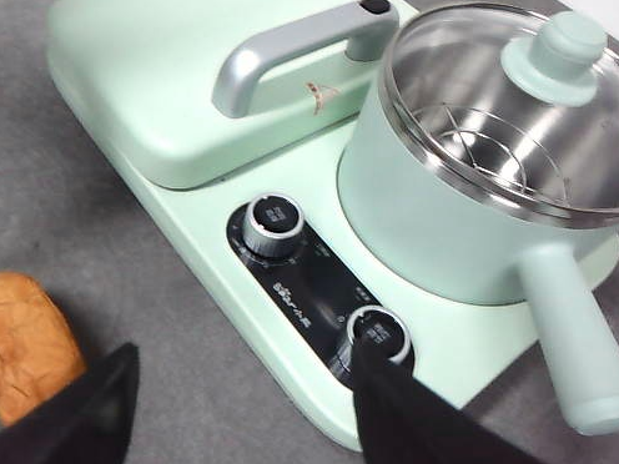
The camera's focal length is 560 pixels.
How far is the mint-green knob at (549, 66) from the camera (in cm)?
26.1
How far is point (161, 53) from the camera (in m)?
0.362
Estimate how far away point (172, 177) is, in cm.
33.1
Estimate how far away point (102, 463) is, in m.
0.099
